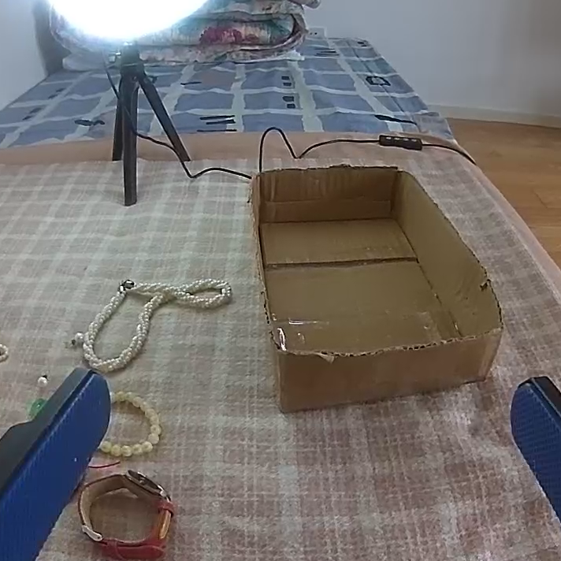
**Which is more likely to get stuck when fed through a small hole, the red-strapped watch or the cardboard box @ 382,303?**
the cardboard box

**If the red-strapped watch and the cardboard box @ 382,303 were each packed in a box cut exactly to size, which box would the cardboard box @ 382,303 go into, the smaller box or the bigger box?**
the bigger box

